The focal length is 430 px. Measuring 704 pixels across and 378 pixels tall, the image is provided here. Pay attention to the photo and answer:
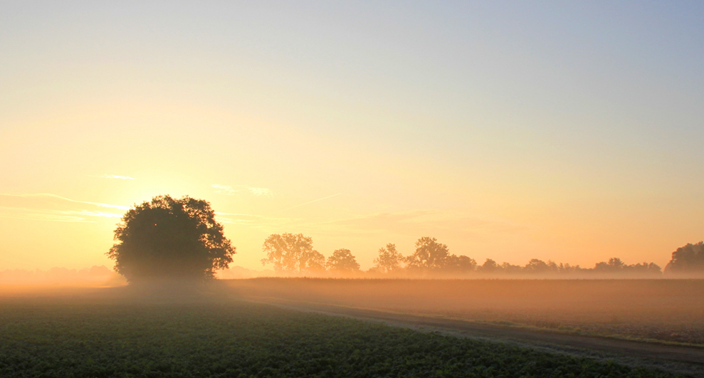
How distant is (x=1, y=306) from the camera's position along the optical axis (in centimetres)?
4686

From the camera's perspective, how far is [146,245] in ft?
245

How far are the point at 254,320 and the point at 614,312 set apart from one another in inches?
1262

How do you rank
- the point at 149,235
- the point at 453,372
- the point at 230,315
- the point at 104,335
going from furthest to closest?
the point at 149,235 > the point at 230,315 > the point at 104,335 > the point at 453,372

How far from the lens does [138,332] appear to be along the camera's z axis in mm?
28380

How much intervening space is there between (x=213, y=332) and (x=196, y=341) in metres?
3.49

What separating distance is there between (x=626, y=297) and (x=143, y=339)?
230 feet

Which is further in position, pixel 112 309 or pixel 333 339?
pixel 112 309

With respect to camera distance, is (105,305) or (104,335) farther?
(105,305)

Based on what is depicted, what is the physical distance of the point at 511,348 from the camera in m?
20.2

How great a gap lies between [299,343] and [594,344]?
15223 millimetres

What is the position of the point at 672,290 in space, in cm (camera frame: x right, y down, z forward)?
(5464, 1727, 7398)

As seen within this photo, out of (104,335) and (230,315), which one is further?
(230,315)

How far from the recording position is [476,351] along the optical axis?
792 inches

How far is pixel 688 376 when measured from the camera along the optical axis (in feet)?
49.6

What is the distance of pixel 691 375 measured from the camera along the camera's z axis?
15.2 meters

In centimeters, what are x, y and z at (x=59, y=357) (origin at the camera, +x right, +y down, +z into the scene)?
(-1390, 798, 2034)

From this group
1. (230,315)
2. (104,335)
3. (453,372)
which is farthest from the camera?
(230,315)

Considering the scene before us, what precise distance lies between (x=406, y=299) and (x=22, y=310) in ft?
171

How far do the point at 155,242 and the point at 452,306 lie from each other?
51245 mm

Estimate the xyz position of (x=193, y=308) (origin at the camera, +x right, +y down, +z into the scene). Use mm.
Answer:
(-17578, 13302, 47744)

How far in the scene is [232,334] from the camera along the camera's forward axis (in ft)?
91.6

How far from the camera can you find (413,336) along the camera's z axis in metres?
24.6
